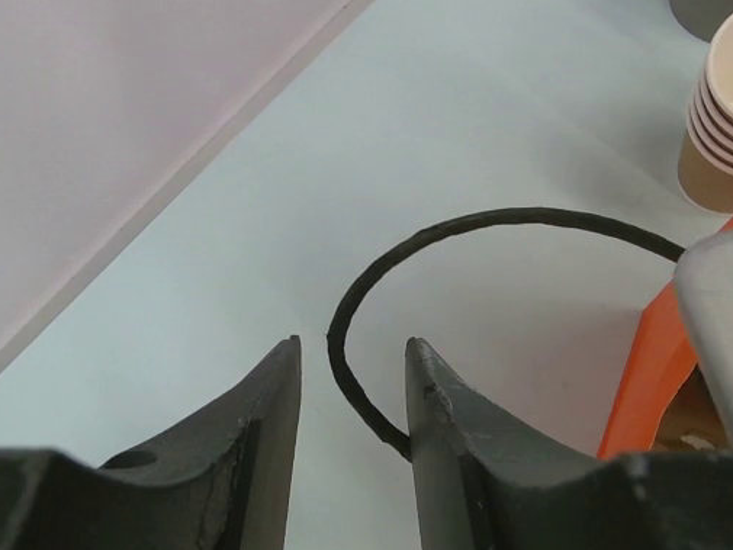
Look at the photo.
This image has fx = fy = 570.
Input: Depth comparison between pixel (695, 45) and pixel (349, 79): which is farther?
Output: Pixel (349, 79)
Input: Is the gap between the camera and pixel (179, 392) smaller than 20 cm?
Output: No
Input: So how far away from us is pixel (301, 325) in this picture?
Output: About 47.2 cm
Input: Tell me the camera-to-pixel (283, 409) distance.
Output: About 11.7 cm
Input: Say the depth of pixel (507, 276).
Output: About 43.8 cm
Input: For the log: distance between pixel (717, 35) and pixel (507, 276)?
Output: About 20.2 cm
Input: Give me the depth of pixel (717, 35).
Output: About 30.5 cm
